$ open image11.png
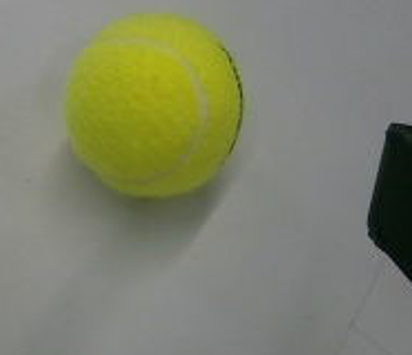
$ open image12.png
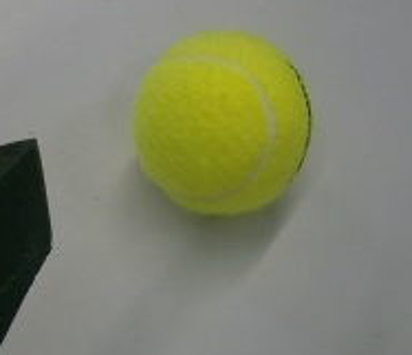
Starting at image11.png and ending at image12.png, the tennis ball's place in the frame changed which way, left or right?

right

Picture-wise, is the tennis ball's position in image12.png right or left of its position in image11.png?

right

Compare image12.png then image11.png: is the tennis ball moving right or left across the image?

left

